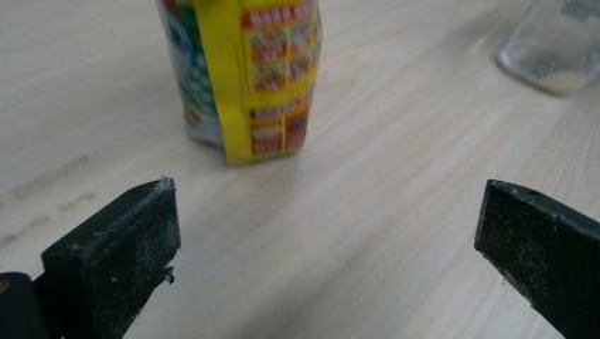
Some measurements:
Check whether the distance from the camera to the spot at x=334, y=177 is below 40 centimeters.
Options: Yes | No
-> Yes
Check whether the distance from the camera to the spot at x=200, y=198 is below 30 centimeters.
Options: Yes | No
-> Yes
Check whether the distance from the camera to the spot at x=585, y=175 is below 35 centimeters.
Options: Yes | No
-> Yes
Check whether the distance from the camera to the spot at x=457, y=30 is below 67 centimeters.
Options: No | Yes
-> Yes
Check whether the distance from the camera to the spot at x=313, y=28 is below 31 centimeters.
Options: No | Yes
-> Yes
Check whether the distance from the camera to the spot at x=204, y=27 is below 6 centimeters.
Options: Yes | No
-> No
